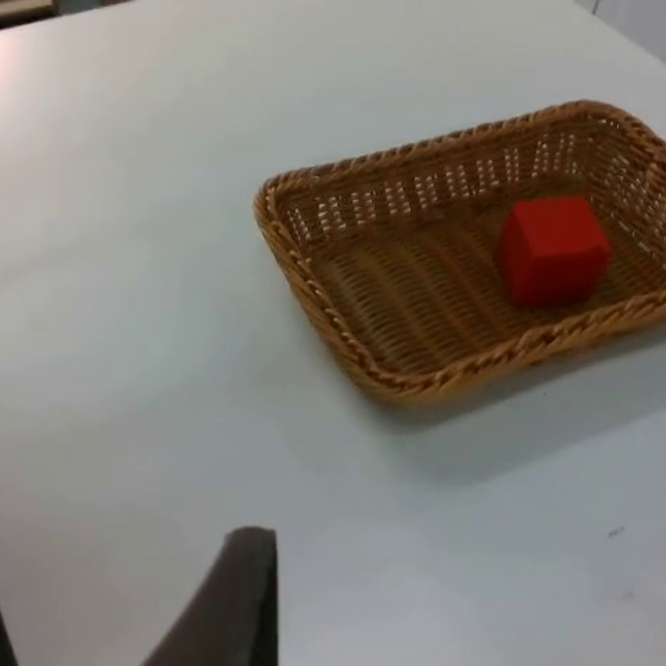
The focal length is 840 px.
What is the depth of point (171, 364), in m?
0.536
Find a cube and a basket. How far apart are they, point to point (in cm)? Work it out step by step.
Cube: pixel (554, 247), depth ≈ 51.6 cm
Basket: pixel (307, 285), depth ≈ 49.6 cm
Offset across the image ≈ 15.2 cm
Depth offset = 51.6 − 49.6 = 2.0 cm
Straight-line distance = √(offset across the image² + depth offset²) = √(15.2² + 2.0²) = 15.3 cm
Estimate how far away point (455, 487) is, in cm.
48.4
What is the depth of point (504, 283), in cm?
56.5
